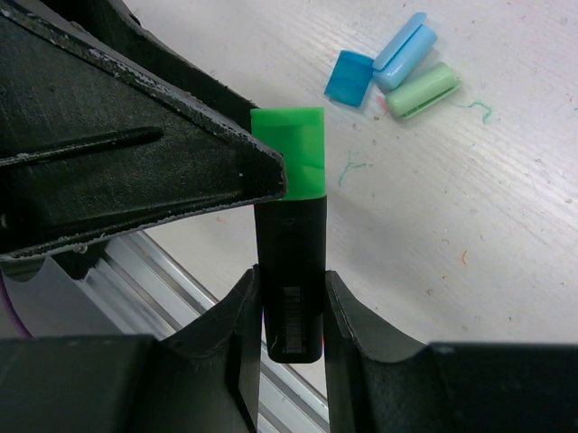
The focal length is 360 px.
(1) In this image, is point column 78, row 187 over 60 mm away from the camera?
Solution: Yes.
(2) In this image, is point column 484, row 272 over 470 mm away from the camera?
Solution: No.
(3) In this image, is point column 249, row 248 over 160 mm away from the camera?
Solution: Yes.
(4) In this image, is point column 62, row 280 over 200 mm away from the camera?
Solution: Yes.
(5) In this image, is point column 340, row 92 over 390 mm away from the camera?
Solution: No.
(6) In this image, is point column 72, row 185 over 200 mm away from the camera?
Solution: No.
